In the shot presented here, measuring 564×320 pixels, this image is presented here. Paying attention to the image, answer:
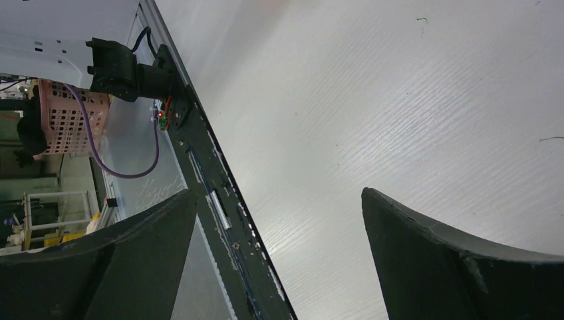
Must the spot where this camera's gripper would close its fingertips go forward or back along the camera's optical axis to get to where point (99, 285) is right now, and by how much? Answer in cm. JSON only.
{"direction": "back", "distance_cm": 7.9}

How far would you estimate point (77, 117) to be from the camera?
85.3 cm

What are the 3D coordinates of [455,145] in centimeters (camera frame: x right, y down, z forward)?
(14.0, -1.2, 22.9)

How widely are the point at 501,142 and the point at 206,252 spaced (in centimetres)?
43.5

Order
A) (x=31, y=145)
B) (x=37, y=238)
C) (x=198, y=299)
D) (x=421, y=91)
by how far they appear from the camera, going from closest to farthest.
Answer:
(x=421, y=91) → (x=198, y=299) → (x=31, y=145) → (x=37, y=238)

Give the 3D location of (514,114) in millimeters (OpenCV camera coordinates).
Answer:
(166, -33, 203)

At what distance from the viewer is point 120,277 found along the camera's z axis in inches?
3.13

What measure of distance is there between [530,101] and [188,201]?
232 mm

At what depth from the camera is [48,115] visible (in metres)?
0.800

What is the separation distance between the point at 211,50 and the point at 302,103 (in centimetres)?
23.3

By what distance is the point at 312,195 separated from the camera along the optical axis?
0.331 meters

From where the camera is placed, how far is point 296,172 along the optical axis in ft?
1.140

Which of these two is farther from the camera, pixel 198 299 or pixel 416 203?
pixel 198 299

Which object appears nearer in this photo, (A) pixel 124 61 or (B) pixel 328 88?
(B) pixel 328 88

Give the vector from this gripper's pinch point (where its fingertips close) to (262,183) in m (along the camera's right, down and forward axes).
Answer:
(-0.023, 0.013, 0.242)

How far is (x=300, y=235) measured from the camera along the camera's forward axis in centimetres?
34.4

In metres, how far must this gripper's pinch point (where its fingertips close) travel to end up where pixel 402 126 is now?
0.163

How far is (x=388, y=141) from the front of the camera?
0.268 m

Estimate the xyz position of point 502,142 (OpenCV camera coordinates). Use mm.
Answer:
(161, -14, 207)

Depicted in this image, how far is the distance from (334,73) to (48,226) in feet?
16.204

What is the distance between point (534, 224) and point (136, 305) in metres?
0.243

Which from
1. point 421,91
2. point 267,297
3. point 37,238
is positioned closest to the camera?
point 421,91

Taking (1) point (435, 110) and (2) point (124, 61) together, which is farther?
(2) point (124, 61)

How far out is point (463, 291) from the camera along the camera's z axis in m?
0.067

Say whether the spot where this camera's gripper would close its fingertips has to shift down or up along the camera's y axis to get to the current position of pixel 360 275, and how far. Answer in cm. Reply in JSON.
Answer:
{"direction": "down", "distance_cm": 9.8}

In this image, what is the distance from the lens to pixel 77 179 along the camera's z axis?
4514 millimetres

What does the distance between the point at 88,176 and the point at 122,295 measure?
5.255 m
